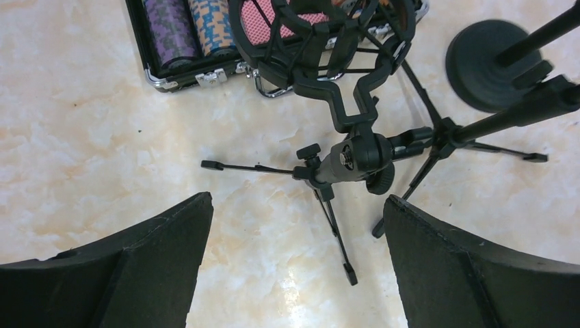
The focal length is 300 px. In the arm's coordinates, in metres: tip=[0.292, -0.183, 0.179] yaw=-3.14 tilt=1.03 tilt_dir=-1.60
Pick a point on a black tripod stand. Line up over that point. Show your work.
Black tripod stand: at (349, 156)
Going straight down, the gripper lands at: (285, 207)
Gap right in the image ≈ 0.023 m
Gap up in the image ≈ 0.020 m
Image right, in the arm's axes = (cos(yaw), sin(yaw)) = (cos(-3.14), sin(-3.14)) = (-1.000, -0.002)
Image up, in the arm's axes = (-sin(yaw), cos(yaw)) = (0.002, -1.000)
Move = gap right × image right + gap up × image up = 0.023 × (-1.000, -0.002) + 0.020 × (0.002, -1.000) = (-0.023, -0.020) m
New position = tip + move = (0.292, -0.183) + (-0.023, -0.020) = (0.269, -0.203) m
Length of the move = √((-0.023)² + (-0.020)²) = 0.030 m
Lined up before the move (within 0.02 m)? 0.030 ≥ 0.02, so no
